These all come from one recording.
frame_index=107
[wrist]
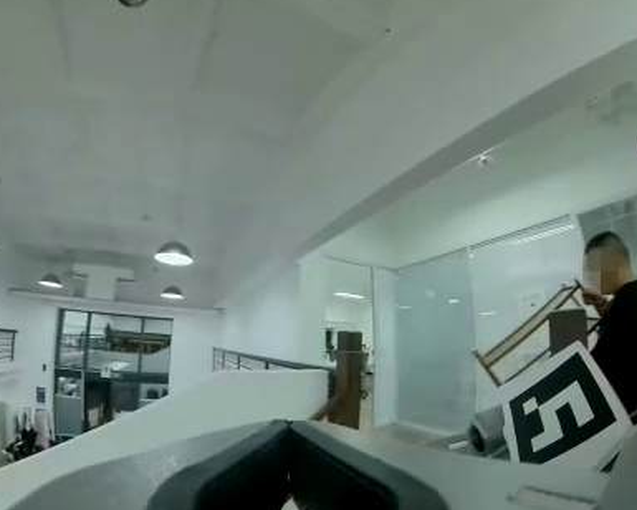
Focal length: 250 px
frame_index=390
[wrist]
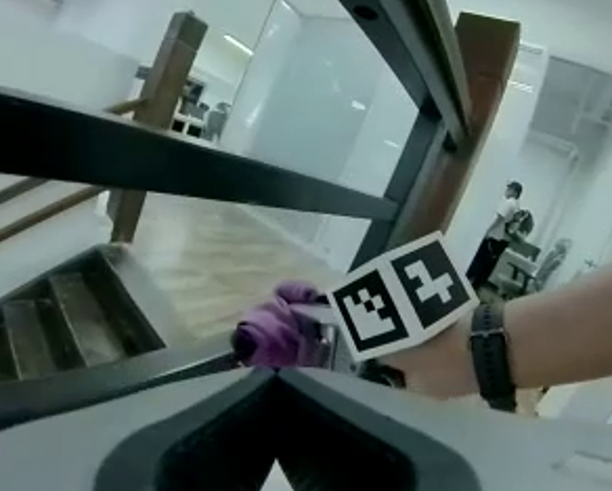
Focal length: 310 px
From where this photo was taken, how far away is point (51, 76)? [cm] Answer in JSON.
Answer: {"result_cm": 100}
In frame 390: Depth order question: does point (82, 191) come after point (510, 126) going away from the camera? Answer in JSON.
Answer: {"result": false}
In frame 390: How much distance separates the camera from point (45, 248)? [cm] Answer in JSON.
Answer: {"result_cm": 129}
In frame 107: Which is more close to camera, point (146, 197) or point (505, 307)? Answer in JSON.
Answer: {"result": "point (505, 307)"}
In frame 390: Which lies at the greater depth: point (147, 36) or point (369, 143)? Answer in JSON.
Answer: {"result": "point (369, 143)"}
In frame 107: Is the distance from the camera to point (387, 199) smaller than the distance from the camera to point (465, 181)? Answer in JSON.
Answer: {"result": true}
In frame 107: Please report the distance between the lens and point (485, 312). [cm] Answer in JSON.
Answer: {"result_cm": 267}
